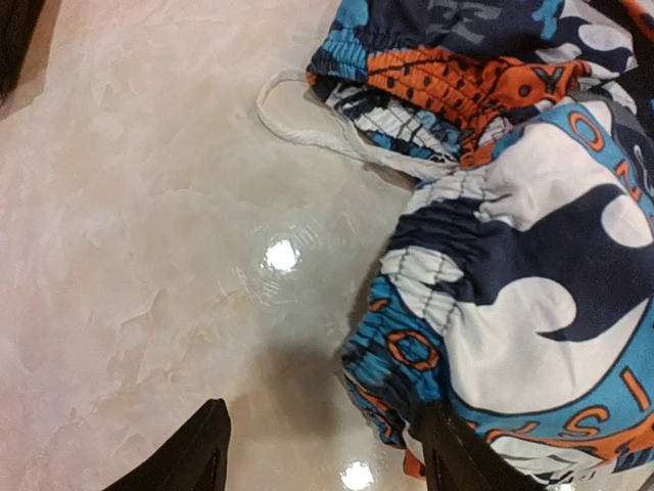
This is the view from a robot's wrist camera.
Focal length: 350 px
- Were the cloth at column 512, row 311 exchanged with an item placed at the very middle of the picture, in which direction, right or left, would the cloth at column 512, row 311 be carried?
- left
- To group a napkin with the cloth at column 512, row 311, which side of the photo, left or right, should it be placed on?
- right
